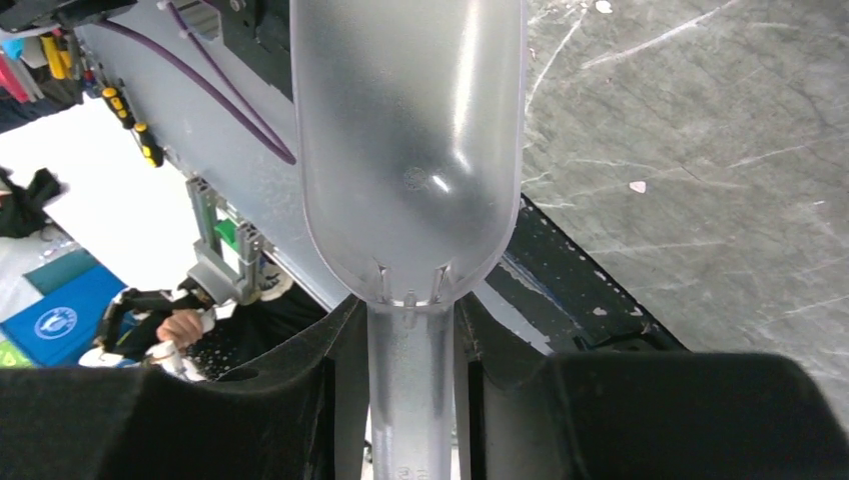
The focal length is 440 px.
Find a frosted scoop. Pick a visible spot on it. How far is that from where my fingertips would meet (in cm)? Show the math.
Where the fingertips would meet: at (415, 292), depth ≈ 14.9 cm
Frosted scoop: at (410, 65), depth ≈ 10.7 cm
Forward = object depth - fingertip depth = 10.7 - 14.9 = -4.2 cm
Right of the fingertips ≈ 0.0 cm
Down from the fingertips ≈ -6.1 cm
Distance = √(forward² + right² + down²) = √((-4.2)² + 0.0² + (-6.1)²) = 7.4 cm
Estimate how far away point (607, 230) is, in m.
0.30
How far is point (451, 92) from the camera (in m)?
0.11
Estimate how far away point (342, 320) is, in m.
0.11
